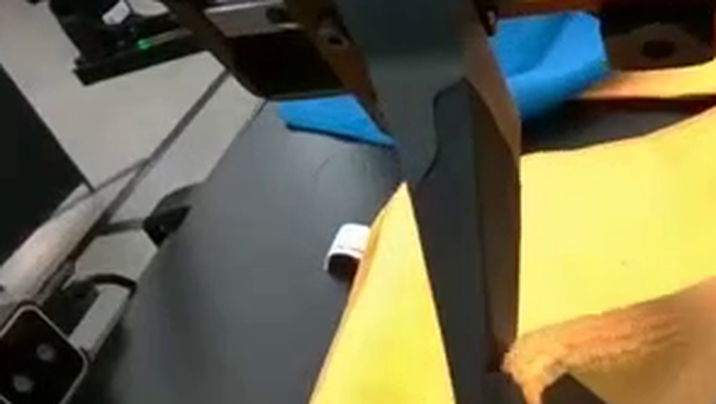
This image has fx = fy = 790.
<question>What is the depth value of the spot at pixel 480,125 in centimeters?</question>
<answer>12.7 centimeters</answer>
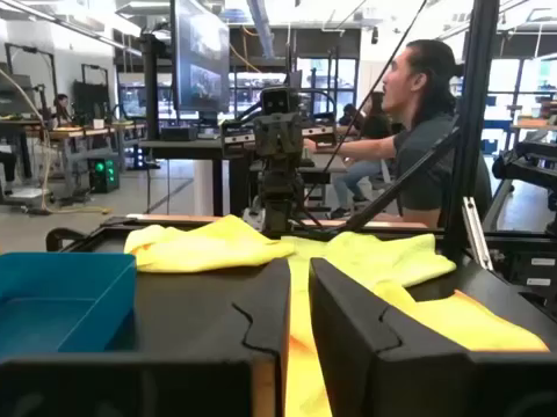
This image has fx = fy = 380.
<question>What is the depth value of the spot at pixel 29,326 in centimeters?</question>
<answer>44.4 centimeters</answer>
